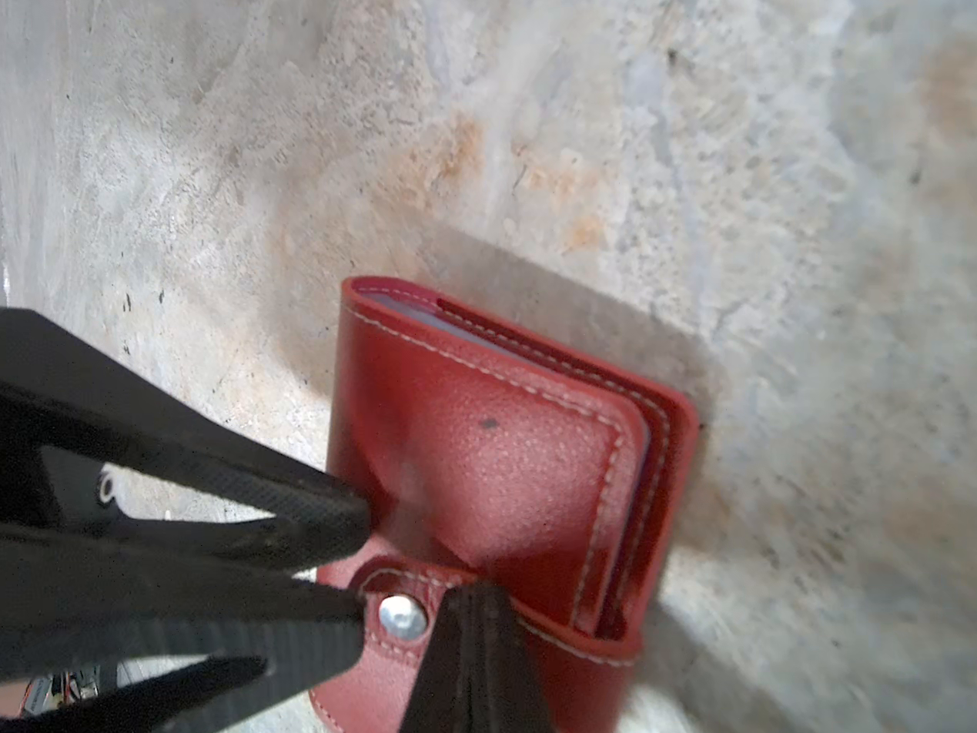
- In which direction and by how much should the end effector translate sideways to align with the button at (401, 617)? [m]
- Approximately 0.012 m left.
